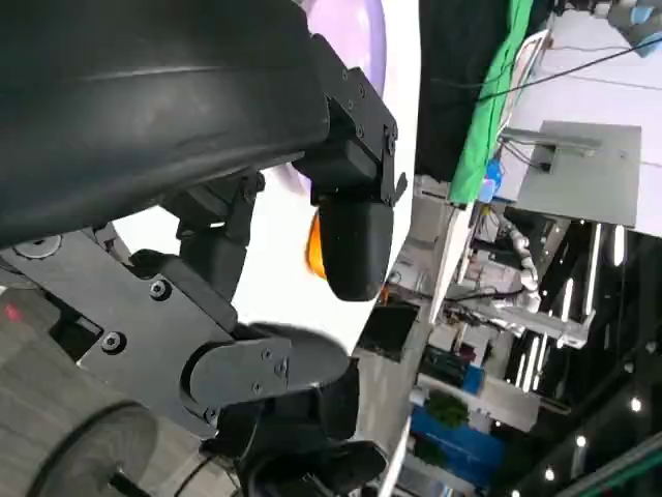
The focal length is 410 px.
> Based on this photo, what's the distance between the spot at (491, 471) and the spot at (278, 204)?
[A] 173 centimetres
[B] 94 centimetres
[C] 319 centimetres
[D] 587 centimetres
D
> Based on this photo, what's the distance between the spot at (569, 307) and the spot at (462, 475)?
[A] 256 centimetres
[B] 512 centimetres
A
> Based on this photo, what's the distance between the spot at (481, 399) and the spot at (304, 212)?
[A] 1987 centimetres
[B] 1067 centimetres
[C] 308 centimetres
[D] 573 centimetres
D
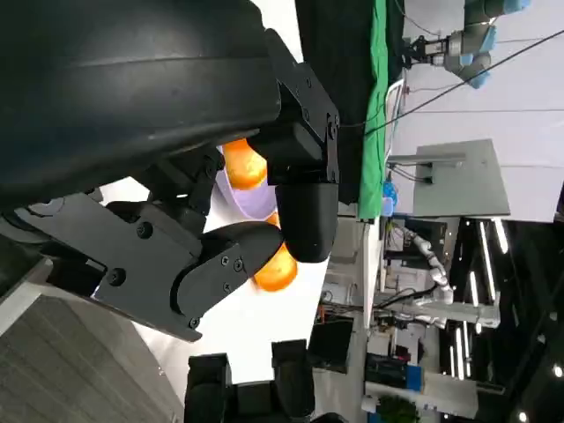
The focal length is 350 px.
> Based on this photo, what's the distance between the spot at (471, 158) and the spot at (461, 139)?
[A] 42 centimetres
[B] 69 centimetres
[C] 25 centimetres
B
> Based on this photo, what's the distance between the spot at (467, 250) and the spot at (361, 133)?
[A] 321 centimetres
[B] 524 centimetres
B
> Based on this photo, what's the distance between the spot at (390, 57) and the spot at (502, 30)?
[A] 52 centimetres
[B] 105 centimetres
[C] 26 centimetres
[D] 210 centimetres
B
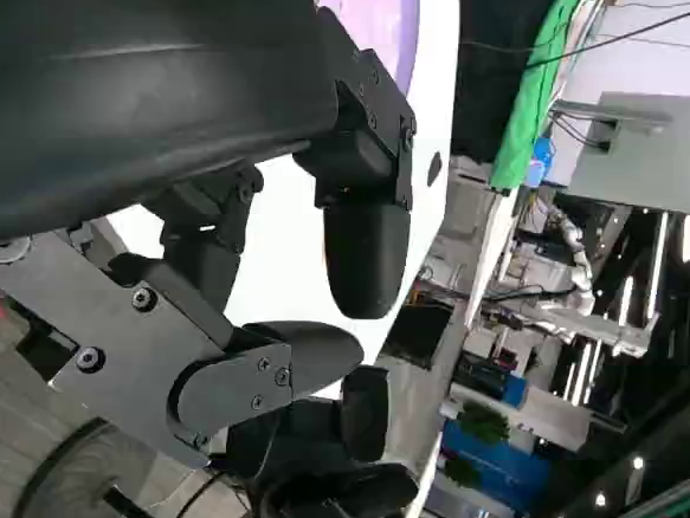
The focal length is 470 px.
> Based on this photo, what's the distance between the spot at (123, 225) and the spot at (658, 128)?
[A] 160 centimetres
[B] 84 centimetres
A
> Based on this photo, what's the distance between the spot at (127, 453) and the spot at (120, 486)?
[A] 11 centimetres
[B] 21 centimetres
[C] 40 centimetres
A
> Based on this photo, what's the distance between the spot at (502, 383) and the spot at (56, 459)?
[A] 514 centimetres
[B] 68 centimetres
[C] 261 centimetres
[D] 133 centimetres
A
